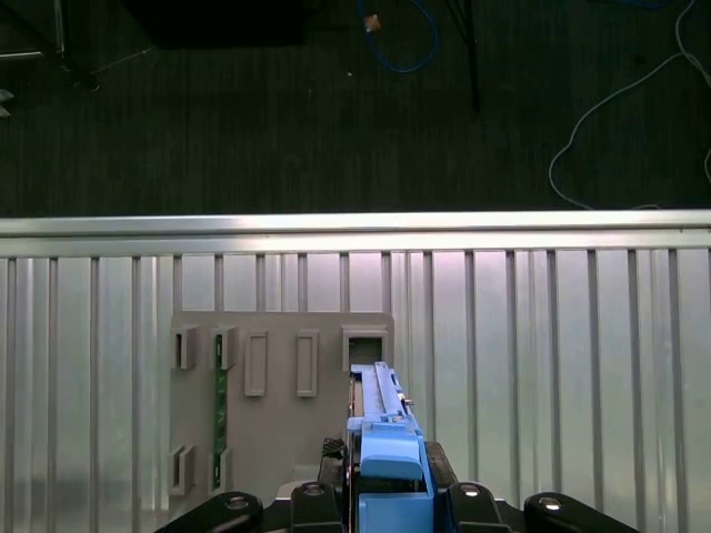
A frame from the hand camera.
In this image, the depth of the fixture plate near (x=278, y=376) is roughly 40.3cm.
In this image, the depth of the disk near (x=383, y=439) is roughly 13.2cm.
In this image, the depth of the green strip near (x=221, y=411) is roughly 39.3cm.
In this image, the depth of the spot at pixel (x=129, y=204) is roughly 123.1cm.
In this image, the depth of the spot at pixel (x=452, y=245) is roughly 42.3cm.
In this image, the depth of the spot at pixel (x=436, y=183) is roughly 124.5cm.
